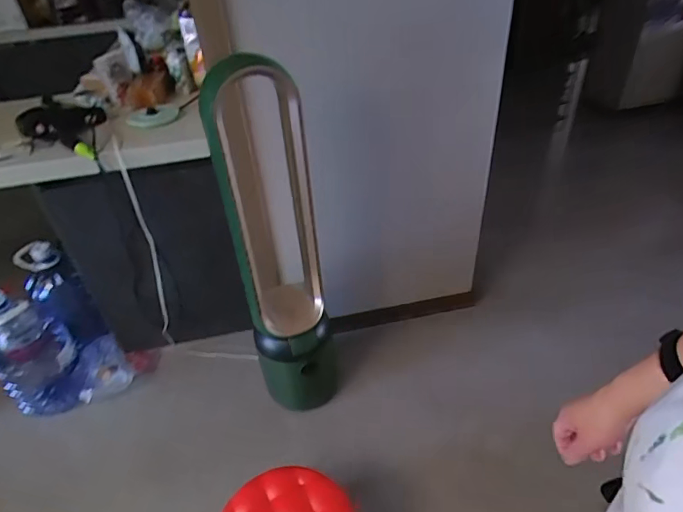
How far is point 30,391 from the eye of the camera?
4.800ft

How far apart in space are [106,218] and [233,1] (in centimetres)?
66.8

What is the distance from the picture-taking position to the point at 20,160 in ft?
3.853

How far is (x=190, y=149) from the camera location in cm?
125.9

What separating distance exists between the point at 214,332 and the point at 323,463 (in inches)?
22.57

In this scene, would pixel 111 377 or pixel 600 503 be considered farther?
pixel 111 377

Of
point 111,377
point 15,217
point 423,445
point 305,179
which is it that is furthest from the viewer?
point 15,217

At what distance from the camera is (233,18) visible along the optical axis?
46.31 inches

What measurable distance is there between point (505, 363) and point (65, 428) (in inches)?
56.59

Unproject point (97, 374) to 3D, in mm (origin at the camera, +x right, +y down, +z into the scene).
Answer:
(-851, 414, 1592)

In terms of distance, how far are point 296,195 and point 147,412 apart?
955mm

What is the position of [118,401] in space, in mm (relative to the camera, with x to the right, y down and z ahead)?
(-767, 500, 1568)

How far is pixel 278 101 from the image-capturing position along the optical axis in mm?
1003

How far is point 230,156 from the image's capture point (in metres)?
0.948

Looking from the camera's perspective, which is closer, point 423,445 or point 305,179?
point 305,179

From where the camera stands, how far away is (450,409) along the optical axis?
1.432 meters

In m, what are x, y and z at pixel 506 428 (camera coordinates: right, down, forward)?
(0.514, 0.538, 1.418)

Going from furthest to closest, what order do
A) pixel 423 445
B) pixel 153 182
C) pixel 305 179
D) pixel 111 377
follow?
pixel 111 377, pixel 423 445, pixel 153 182, pixel 305 179

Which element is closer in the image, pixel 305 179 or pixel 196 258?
pixel 305 179

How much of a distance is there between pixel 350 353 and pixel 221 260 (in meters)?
0.610

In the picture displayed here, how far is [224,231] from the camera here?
1.375m

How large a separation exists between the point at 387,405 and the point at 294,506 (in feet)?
1.525

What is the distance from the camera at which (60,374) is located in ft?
5.011
